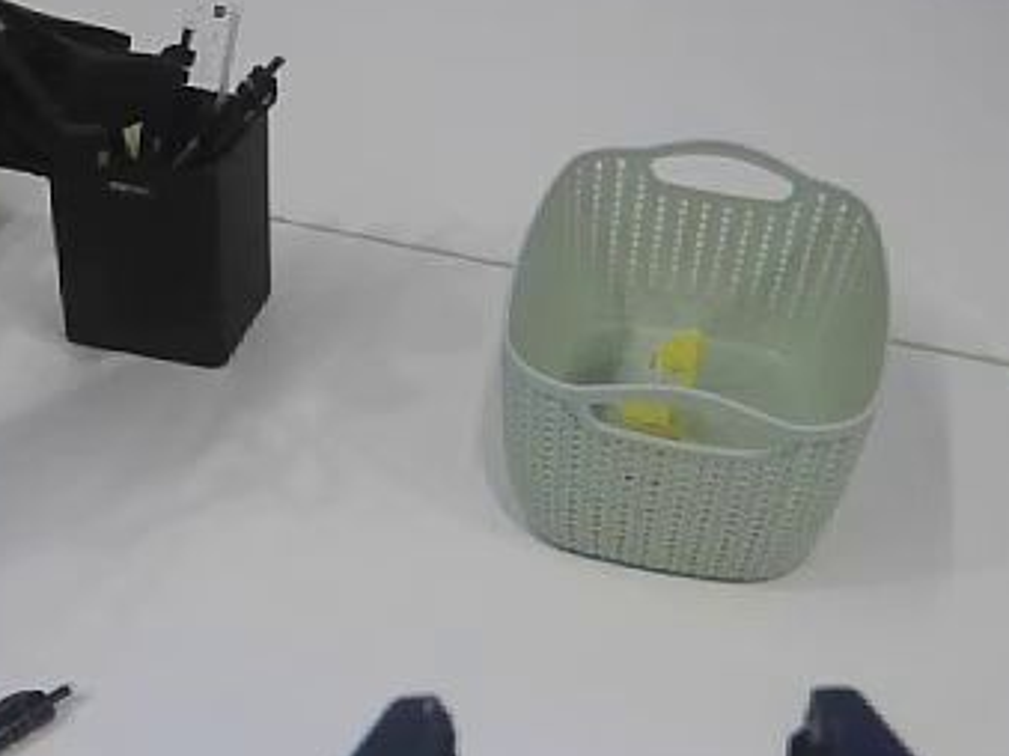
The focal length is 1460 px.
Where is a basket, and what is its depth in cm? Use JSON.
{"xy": [706, 471], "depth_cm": 55.1}
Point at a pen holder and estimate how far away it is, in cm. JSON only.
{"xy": [159, 245], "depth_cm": 63.7}
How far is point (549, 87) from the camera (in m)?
0.953
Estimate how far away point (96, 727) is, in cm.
50.4
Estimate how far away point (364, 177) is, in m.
0.832
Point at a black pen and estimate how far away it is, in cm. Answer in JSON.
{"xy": [25, 709], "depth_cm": 49.7}
